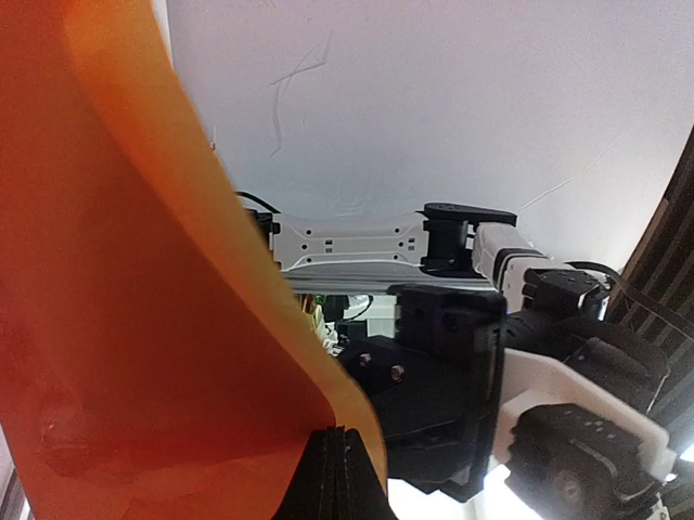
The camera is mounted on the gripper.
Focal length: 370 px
<question>From where this photo was taken, how far away is pixel <445, 113>? Round it.</question>
<answer>Roughly 0.54 m.</answer>
<question>how far away is pixel <510, 92> from pixel <437, 198>
Round it.</question>
<answer>Roughly 0.23 m.</answer>
<question>How far into the scene is pixel <319, 68>, counting from the camera? Round it.</question>
<answer>Roughly 0.49 m.</answer>
<question>What's the z-distance of pixel <381, 215> from the camera? Round it.</question>
<answer>Roughly 0.67 m.</answer>
<question>Pixel <437, 198> is further than pixel <510, 92> by how much? Round it.</question>
<answer>Roughly 0.14 m.</answer>
